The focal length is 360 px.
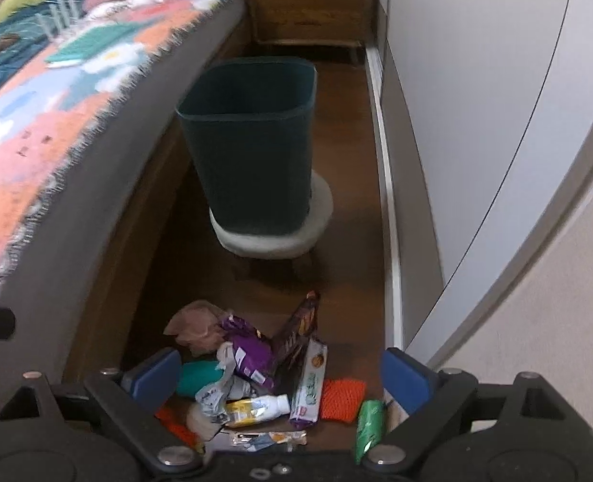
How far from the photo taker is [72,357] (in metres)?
0.493

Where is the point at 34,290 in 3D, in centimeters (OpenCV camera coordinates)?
(-37.9, 6.2, 41.2)

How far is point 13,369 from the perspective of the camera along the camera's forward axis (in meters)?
0.351

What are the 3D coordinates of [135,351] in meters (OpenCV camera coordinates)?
(-0.395, 0.264, 0.781)

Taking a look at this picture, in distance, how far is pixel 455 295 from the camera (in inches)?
17.13

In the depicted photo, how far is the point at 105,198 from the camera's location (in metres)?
0.573

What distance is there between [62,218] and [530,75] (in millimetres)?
619

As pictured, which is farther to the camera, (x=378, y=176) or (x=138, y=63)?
(x=378, y=176)

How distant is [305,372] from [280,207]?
36.3cm

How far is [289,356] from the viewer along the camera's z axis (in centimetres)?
75.4

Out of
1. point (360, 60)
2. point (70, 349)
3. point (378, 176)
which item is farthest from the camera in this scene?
point (360, 60)

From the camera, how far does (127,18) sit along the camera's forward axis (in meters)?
0.877

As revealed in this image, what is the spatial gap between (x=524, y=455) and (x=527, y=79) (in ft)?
1.091

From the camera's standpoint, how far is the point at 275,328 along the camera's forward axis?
83.2cm

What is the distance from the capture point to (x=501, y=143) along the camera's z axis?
319 mm

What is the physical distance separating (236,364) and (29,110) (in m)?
0.742

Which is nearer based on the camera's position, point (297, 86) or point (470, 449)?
point (470, 449)
